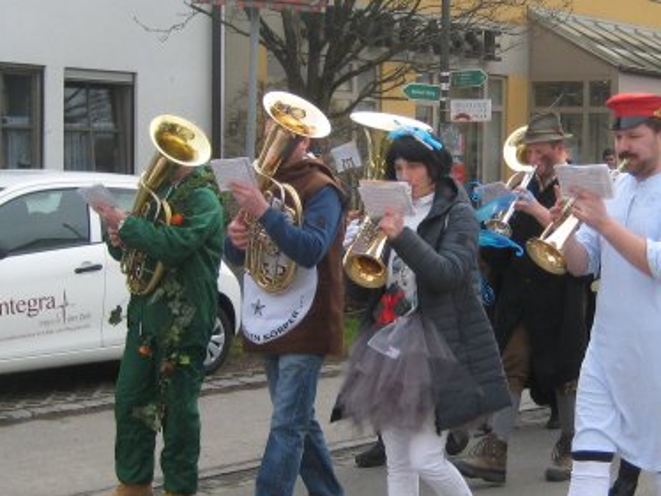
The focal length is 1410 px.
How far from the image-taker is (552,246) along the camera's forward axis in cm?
570

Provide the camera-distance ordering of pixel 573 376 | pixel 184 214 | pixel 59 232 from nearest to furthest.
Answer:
pixel 184 214, pixel 573 376, pixel 59 232

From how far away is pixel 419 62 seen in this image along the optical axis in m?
17.5

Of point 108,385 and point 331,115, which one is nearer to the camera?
point 108,385

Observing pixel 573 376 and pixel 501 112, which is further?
pixel 501 112

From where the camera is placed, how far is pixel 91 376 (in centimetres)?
1130

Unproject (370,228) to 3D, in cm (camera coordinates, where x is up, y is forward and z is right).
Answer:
(7, 546, 15)

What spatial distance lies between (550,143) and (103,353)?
4.13 meters

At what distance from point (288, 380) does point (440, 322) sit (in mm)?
824

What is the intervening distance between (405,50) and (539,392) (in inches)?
346

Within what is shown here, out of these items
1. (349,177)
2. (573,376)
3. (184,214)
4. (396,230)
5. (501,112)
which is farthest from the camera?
(501,112)

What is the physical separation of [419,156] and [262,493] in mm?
1670

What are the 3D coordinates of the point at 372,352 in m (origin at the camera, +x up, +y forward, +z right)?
(-0.42, 5.62, 0.17)

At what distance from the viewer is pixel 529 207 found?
591 cm

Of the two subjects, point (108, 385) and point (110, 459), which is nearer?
point (110, 459)

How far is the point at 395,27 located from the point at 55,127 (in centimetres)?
393

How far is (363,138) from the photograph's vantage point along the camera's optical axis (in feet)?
48.3

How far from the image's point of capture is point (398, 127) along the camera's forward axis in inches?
226

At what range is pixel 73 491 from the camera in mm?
7722

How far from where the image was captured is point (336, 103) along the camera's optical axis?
18.4 meters

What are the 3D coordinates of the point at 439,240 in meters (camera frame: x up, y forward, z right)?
(0.03, 5.64, 0.43)

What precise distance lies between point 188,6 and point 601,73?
8.16 m

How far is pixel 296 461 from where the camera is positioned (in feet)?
20.1
